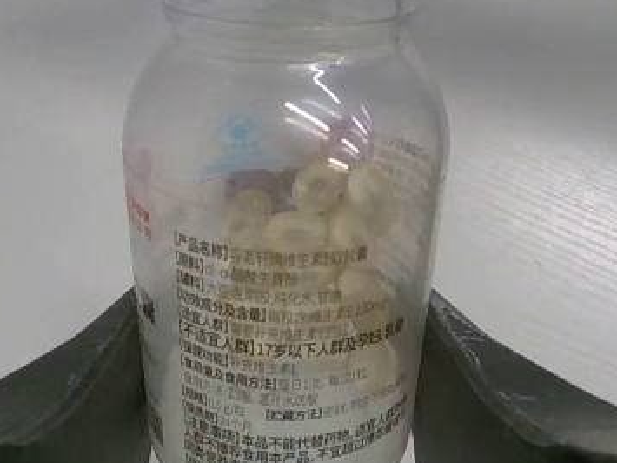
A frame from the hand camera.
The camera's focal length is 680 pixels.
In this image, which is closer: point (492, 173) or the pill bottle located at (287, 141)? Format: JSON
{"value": "pill bottle located at (287, 141)"}
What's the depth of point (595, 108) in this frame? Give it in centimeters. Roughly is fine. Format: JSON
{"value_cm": 38}
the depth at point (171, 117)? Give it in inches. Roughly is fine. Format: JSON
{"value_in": 4}
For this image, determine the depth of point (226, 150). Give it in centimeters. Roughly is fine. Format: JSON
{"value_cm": 9}
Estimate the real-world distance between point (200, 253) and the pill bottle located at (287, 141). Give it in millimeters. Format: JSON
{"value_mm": 21}
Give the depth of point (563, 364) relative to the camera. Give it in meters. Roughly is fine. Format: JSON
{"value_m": 0.36}
